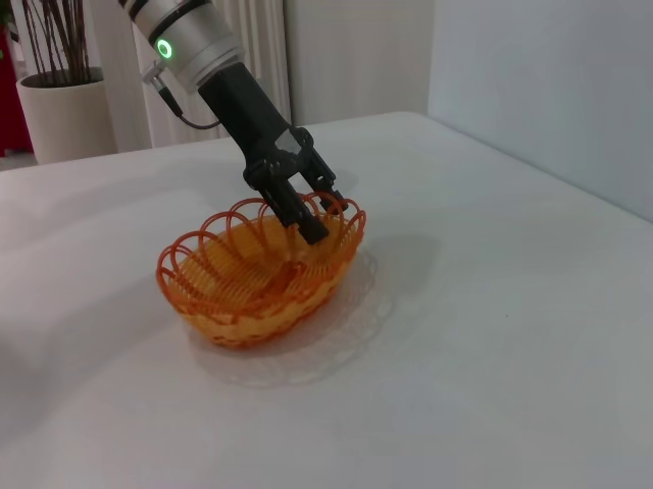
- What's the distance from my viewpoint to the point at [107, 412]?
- From the lens, the point at [107, 412] is about 0.35 m away.
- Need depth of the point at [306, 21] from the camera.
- The point at [306, 21] has a depth from the camera of 1.43 m.
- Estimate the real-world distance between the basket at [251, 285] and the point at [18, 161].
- Straight-line distance, the basket at [251, 285] to the point at [18, 161]: 2.32 m.
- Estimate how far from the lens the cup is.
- I can't find the cup in this picture.
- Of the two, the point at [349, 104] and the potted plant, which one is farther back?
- Checking the point at [349, 104] against the potted plant, the farther from the camera turns out to be the potted plant.
